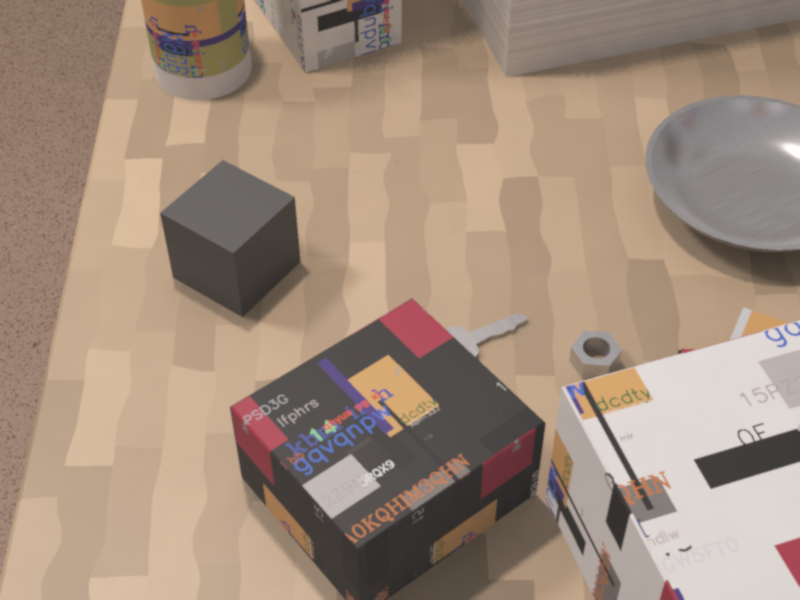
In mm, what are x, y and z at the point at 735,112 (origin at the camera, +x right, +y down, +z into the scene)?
(172, -96, 670)

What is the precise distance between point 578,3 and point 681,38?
0.08 meters

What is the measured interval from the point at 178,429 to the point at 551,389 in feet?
0.53

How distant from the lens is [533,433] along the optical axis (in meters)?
0.50

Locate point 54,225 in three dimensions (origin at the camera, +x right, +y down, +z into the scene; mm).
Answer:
(-435, -94, 1646)

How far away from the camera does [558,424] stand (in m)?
0.43

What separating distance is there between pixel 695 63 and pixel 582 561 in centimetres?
37.1

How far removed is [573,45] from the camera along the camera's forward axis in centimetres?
71.2

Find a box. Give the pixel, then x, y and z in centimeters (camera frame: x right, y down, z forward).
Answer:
(388, 452), at (-0.4, 5.7, 49.0)

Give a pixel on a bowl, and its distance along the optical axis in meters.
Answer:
(732, 170), 0.659 meters

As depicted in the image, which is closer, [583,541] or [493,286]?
[583,541]

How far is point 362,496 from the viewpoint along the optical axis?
47.7cm

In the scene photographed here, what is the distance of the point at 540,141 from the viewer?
0.68m

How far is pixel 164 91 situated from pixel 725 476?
16.59 inches

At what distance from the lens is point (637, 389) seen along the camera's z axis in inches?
16.31

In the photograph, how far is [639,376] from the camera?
418 mm

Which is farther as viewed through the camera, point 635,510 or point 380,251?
point 380,251

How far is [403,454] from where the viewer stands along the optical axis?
1.605 feet
